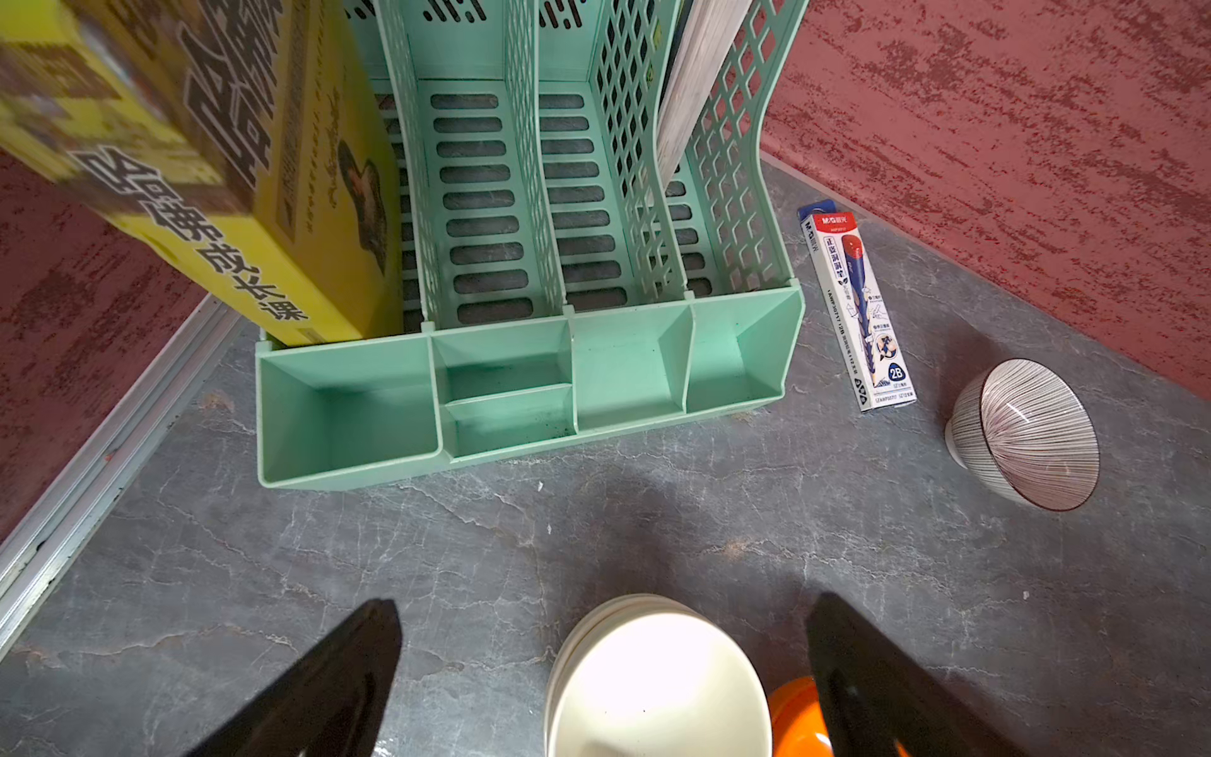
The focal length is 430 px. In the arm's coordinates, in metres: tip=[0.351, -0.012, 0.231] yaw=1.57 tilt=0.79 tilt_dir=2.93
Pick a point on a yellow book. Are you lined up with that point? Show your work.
Yellow book: at (195, 111)
Spot straight below the gripper: (539, 547)
Error right in the image ≈ -0.109 m
Error up in the image ≈ 0.116 m
Image right, in the arm's axes = (cos(yaw), sin(yaw)) = (cos(1.57), sin(1.57)) = (0.001, 1.000)
Image up, in the arm's axes = (-sin(yaw), cos(yaw)) = (-1.000, 0.001)
Move = error right × image right + error up × image up = -0.109 × (0.001, 1.000) + 0.116 × (-1.000, 0.001) = (-0.116, -0.109) m
Goal = tip + move = (0.351, -0.012) + (-0.116, -0.109) = (0.235, -0.121) m
Distance to move = √((-0.116)² + (-0.109)²) = 0.159 m
Lined up (within 0.02 m)? 0.159 ≥ 0.02, so no
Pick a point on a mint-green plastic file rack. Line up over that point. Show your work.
Mint-green plastic file rack: at (532, 358)
Spot straight below the gripper: (539, 547)
Error right in the image ≈ -0.012 m
Error up in the image ≈ 0.120 m
Image right, in the arm's axes = (cos(yaw), sin(yaw)) = (cos(1.57), sin(1.57)) = (0.001, 1.000)
Image up, in the arm's axes = (-sin(yaw), cos(yaw)) = (-1.000, 0.001)
Move = error right × image right + error up × image up = -0.012 × (0.001, 1.000) + 0.120 × (-1.000, 0.001) = (-0.120, -0.012) m
Goal = tip + move = (0.351, -0.012) + (-0.120, -0.012) = (0.231, -0.024) m
Distance to move = √((-0.120)² + (-0.012)²) = 0.121 m
Lined up before the move (within 0.02 m)? 0.121 ≥ 0.02, so no
